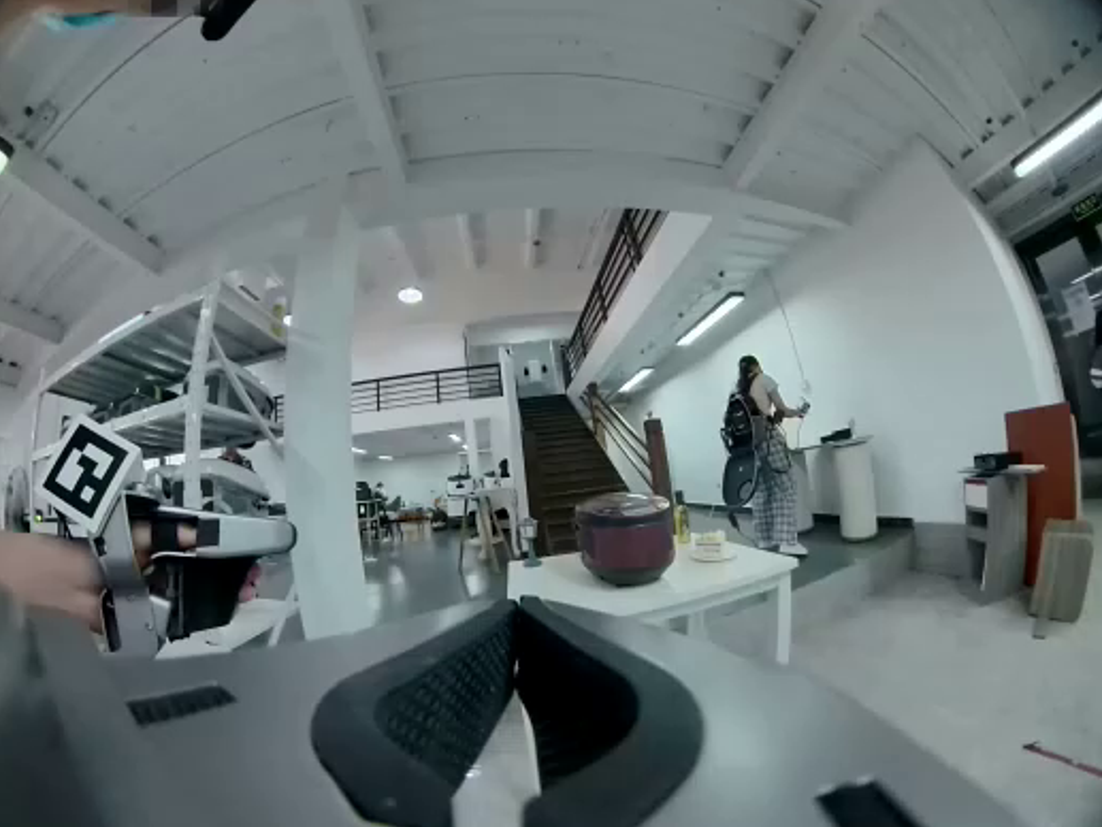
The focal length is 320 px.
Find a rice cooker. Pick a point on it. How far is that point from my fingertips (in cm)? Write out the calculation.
Where the fingertips would meet: at (503, 593), depth ≈ 10.7 cm
Rice cooker: at (625, 536), depth ≈ 77.7 cm
Ahead = object depth - fingertip depth = 77.7 - 10.7 = 67.0 cm
Right of the fingertips ≈ 26.4 cm
Down from the fingertips ≈ 18.6 cm
Straight-line distance = √(ahead² + right² + down²) = √(67.0² + 26.4² + 18.6²) = 74.4 cm
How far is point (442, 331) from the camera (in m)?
7.841
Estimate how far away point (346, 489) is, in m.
1.391
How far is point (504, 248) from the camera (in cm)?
711.1
